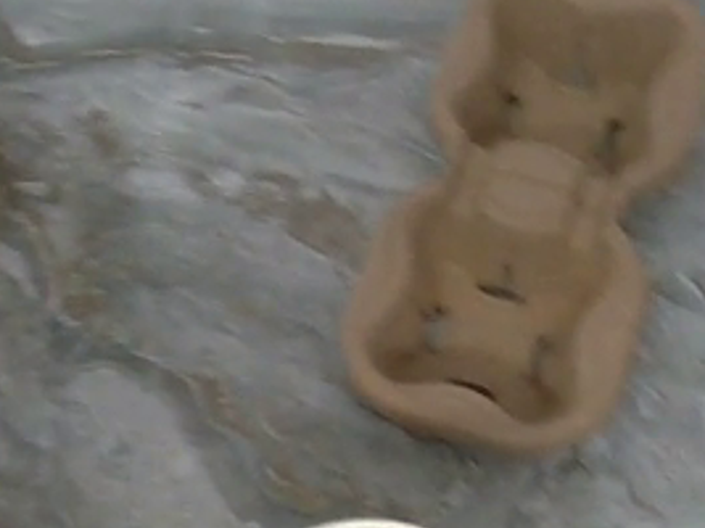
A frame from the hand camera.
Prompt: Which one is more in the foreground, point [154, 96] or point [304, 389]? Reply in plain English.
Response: Point [304, 389] is nearer the lens.

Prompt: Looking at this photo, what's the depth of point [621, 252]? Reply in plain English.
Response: Its depth is about 39.8 centimetres.

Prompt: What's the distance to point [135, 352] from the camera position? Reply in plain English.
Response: Estimated at 45.1 centimetres.

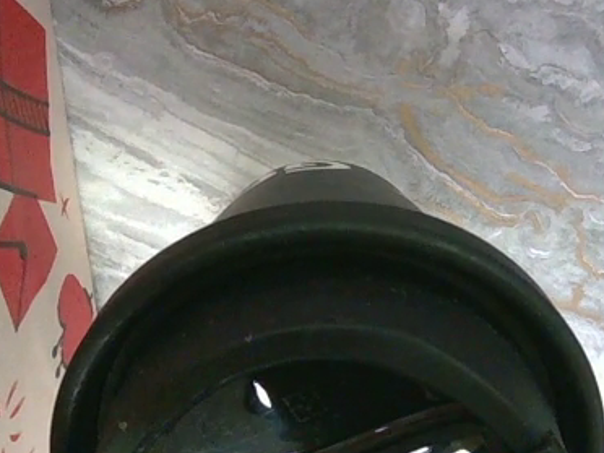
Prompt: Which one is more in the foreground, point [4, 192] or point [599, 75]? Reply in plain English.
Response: Point [4, 192] is nearer the lens.

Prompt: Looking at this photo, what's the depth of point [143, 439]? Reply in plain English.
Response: Its depth is about 8.2 centimetres.

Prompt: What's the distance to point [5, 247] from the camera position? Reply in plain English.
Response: Estimated at 13.8 centimetres.

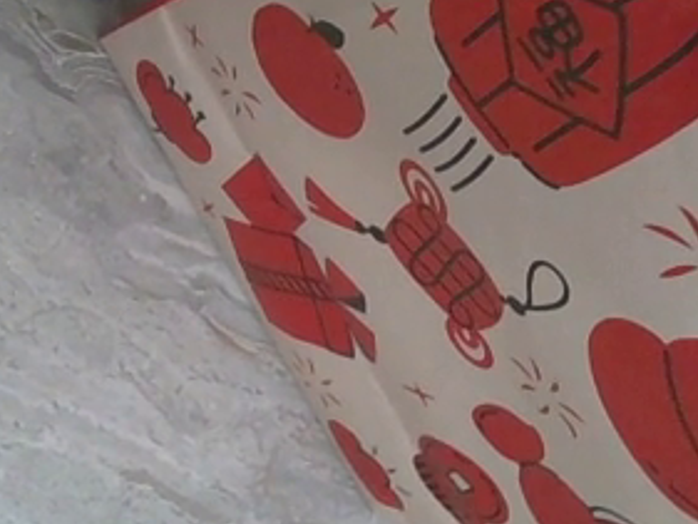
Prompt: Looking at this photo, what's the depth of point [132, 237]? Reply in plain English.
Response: Its depth is about 32.8 centimetres.

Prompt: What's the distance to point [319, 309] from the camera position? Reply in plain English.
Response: Estimated at 31.5 centimetres.

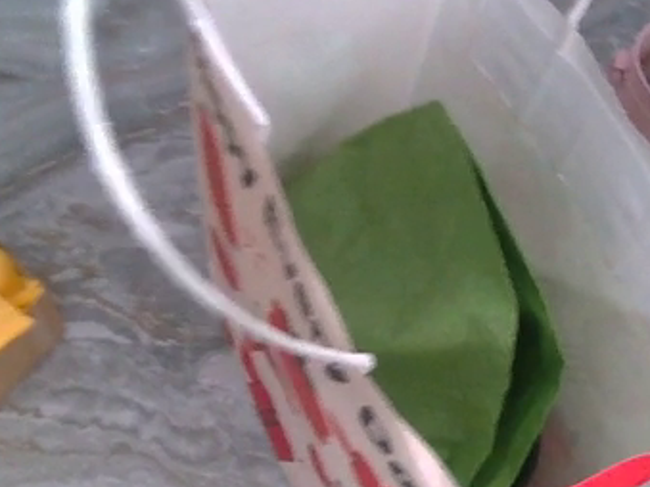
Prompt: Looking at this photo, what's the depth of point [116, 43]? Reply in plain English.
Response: Its depth is about 57.4 centimetres.

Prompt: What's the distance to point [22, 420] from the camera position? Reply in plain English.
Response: Estimated at 43.7 centimetres.

